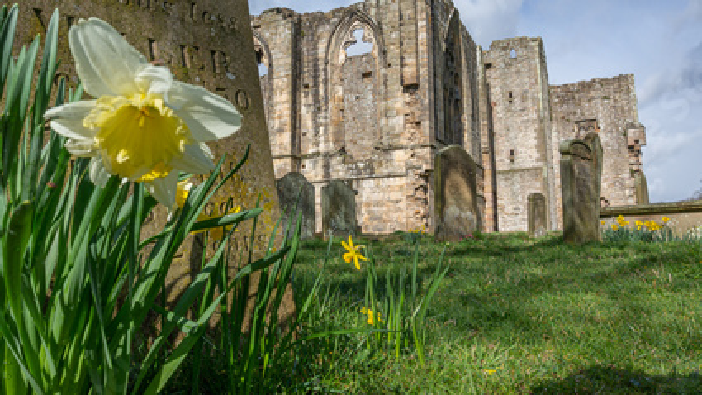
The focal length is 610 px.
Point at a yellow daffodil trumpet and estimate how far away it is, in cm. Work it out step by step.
Location: (137, 114)
Edges: (68, 38), (210, 171)
Size in pixels = √((210 − 68)² + (171 − 38)²) = 195 px
Physical size ≈ 9.0 cm
Distance from the camera = focal length × physical size ÷ size in pixels = 610 × 9.0 ÷ 195 = 28.2 cm
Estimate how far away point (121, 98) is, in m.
0.282
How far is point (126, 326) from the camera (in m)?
0.315
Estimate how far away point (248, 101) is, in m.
0.407
